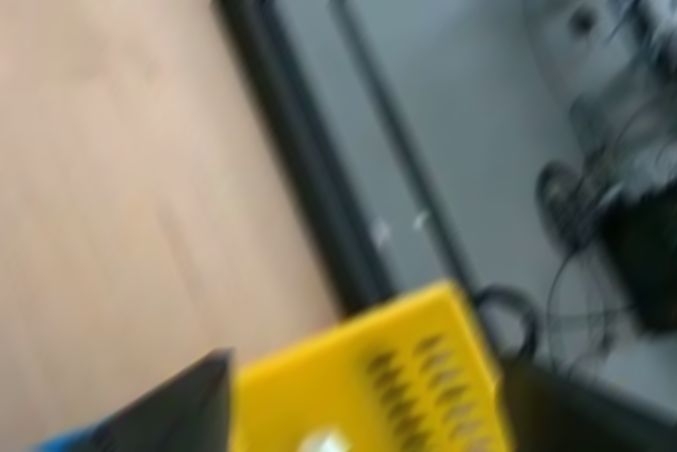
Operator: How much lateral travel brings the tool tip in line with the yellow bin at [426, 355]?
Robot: 1.4 inches right
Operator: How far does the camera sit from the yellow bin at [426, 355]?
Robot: Approx. 9.3 inches
